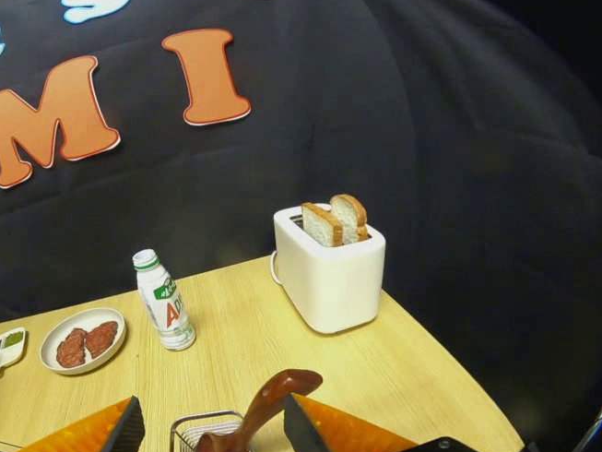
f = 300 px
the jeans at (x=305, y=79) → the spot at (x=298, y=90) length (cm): Jeans not found.
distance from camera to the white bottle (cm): 39.3
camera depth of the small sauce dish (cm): 36.3
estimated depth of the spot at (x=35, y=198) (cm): 51.1
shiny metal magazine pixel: Not found.
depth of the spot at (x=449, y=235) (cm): 79.8
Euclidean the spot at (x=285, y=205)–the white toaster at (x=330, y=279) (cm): 40.1
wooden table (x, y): (x=426, y=394)
